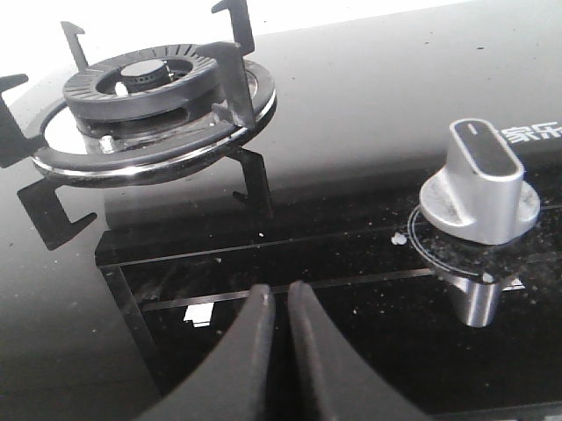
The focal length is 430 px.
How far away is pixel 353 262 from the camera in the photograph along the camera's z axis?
179mm

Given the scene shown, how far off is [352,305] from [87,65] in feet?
1.075

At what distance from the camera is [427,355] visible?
0.461ft

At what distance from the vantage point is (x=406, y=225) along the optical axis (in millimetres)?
192

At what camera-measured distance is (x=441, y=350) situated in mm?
141

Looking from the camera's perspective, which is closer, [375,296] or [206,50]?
[375,296]

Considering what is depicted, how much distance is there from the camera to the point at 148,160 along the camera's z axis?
0.857 ft

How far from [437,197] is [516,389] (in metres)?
0.078

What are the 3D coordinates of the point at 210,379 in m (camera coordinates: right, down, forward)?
(-0.010, 0.027, 0.062)

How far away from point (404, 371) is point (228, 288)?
0.246 ft

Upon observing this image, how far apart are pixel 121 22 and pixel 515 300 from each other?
0.572m

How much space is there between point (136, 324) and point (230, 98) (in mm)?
145

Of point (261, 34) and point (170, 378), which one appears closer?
point (170, 378)

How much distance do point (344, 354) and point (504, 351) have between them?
9.4cm

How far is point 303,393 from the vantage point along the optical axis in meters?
0.075

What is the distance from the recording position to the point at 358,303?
162mm

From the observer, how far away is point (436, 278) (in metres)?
0.165

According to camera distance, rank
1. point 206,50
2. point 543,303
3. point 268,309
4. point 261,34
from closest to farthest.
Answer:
point 268,309 → point 543,303 → point 206,50 → point 261,34

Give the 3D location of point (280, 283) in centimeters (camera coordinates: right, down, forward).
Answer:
(0.0, 3.7, 17.6)

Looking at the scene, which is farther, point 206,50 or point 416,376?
point 206,50

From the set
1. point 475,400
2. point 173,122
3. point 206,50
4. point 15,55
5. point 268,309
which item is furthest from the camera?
point 15,55

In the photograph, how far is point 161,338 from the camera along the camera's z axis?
163mm

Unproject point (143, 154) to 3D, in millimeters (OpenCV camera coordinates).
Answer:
(-83, -23, 263)
